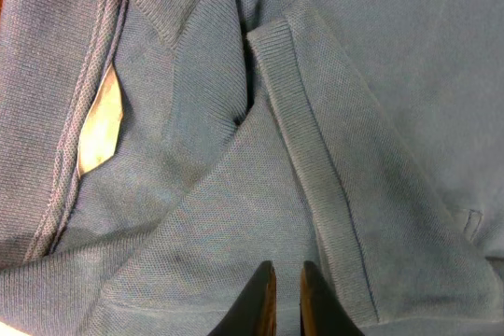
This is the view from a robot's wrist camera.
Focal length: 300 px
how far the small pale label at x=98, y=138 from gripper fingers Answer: 10.5 centimetres.
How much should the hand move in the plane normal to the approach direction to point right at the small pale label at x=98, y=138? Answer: Left: 8.5 centimetres / up: 2.5 centimetres.
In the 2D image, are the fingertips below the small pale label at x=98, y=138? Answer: Yes.
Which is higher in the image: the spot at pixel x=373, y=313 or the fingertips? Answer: The fingertips.
